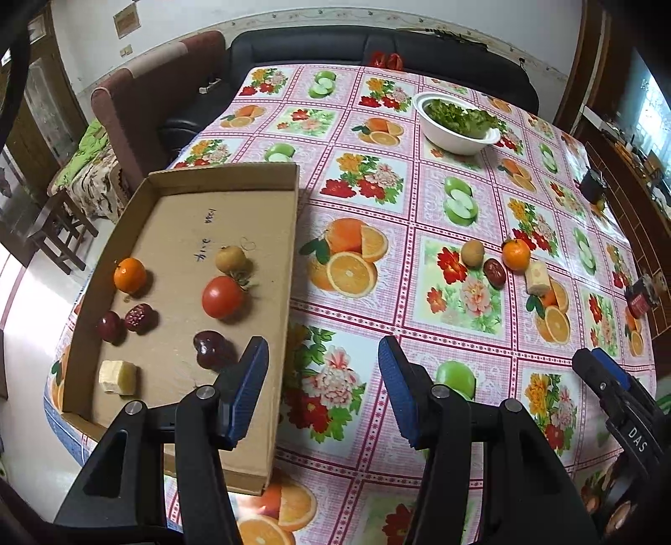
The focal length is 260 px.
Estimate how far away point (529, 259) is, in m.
0.211
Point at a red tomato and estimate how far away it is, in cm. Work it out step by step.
Location: (222, 296)
Edges: (207, 283), (235, 311)
Apparent span = √((235 - 207)² + (311 - 283)²) = 40 px
Real span ≈ 3.1 cm
Depth = focal length · real span / apparent span = 260 · 3.1 / 40 = 20.1 cm
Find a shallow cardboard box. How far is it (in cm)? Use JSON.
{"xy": [183, 214], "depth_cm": 26.9}
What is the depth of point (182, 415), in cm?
6.2
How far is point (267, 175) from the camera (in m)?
0.271
